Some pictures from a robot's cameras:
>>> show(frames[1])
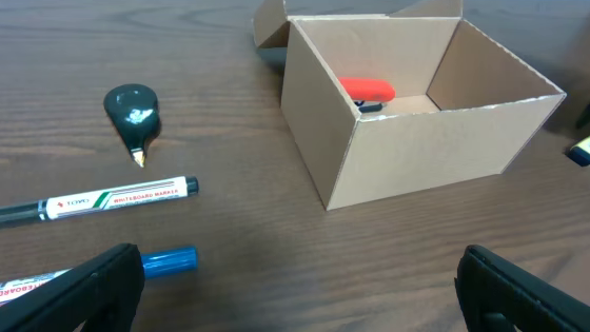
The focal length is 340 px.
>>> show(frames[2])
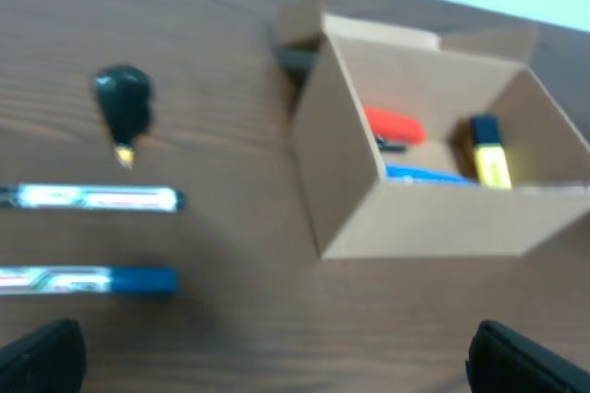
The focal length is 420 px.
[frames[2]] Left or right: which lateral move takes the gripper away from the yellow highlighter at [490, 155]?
left
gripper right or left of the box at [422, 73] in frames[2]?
left
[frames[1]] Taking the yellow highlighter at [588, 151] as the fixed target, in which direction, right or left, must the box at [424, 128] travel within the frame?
right
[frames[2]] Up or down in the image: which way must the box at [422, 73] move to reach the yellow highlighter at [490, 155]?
down
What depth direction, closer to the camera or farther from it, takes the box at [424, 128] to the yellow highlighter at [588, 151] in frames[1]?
farther
